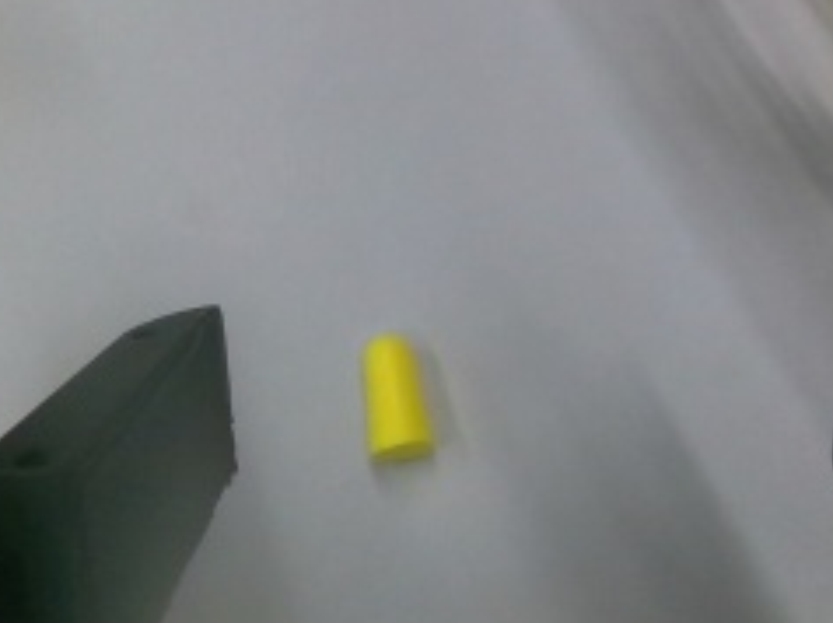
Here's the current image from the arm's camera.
Would you mind estimating how wide the plug at [400, 400] is (cm)? Use a full sentence. Answer: The span of the plug at [400, 400] from edge to edge is 1.1 centimeters.
What's the depth to the plug at [400, 400] (cm)? Use a full sentence. Answer: From the lens, the plug at [400, 400] is about 14.7 centimeters away.
How long do you think the plug at [400, 400] is (cm)? Use a full sentence. Answer: The length of the plug at [400, 400] is about 2.5 centimeters.
